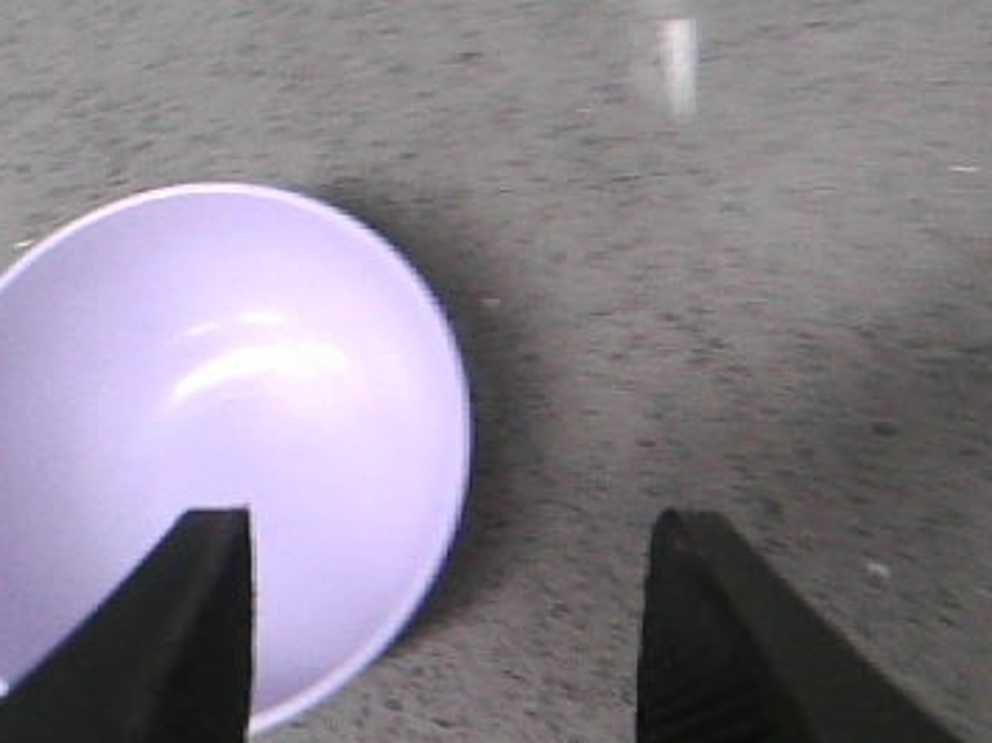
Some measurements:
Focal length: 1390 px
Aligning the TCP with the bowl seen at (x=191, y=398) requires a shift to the left.
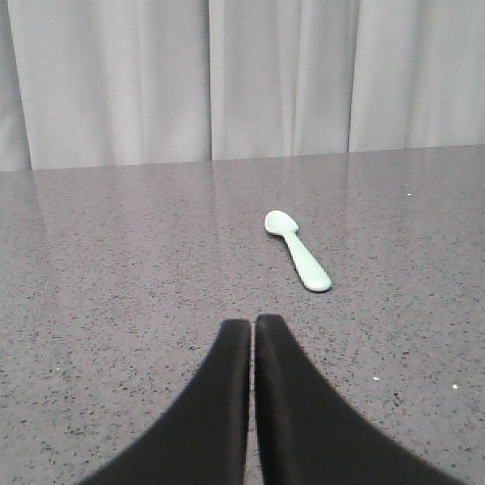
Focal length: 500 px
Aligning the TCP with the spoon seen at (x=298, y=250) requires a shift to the right.
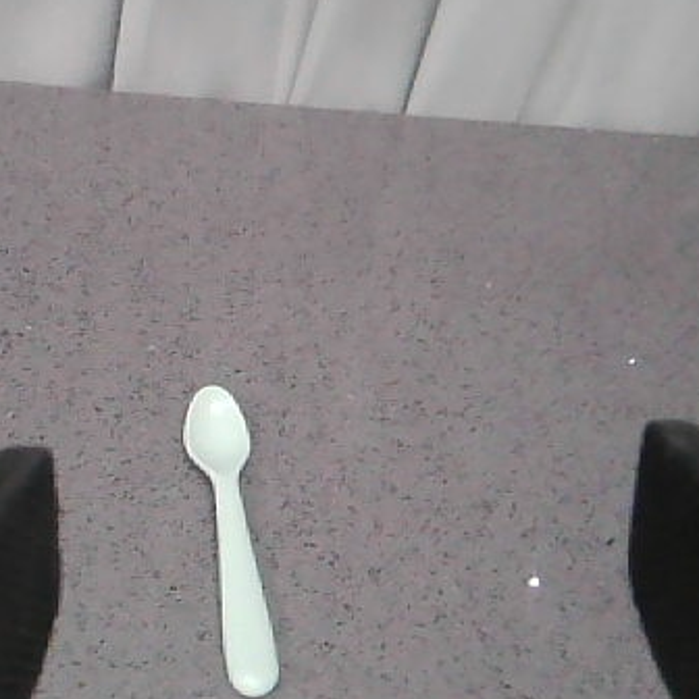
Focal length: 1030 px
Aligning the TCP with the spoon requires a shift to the left.
